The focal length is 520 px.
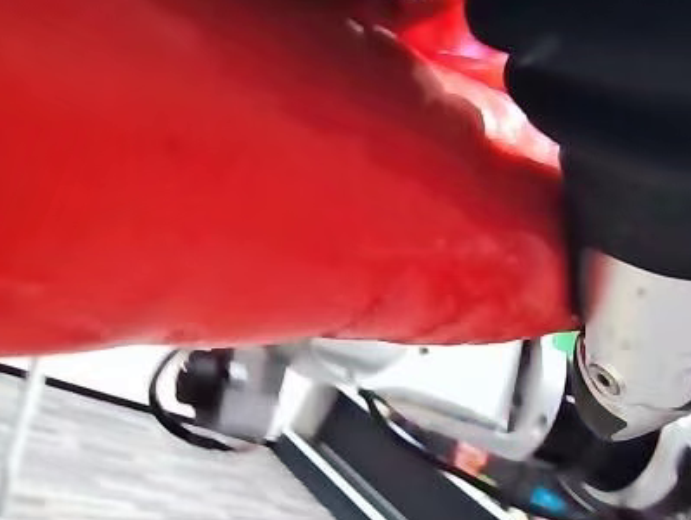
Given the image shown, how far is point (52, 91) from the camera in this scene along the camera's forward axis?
0.167ft

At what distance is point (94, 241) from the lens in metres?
0.06

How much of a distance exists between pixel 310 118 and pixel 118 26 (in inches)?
1.02

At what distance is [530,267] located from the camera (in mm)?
101

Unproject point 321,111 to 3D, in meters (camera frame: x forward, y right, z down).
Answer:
(0.070, -0.003, -0.020)

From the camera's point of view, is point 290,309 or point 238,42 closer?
point 238,42

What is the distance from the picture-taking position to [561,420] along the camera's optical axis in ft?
0.83

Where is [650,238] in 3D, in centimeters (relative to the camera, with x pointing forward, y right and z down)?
(8.4, 4.8, -0.4)

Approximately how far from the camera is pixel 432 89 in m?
0.08

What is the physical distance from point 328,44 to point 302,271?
34mm

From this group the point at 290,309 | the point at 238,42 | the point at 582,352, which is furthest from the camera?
the point at 582,352

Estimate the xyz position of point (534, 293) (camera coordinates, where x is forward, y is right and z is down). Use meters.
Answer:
(0.105, 0.037, 0.006)

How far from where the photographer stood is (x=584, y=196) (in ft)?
0.28

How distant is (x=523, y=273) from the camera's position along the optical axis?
0.331 ft

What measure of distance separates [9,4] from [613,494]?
0.976ft

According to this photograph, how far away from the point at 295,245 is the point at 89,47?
38mm

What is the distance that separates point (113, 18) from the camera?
2.05 inches

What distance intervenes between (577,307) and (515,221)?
33mm

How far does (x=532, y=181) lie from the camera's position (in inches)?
3.76

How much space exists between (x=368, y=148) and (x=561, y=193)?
4.4cm

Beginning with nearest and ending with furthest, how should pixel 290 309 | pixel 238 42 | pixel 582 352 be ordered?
pixel 238 42, pixel 290 309, pixel 582 352

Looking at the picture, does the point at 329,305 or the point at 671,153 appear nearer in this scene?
the point at 671,153
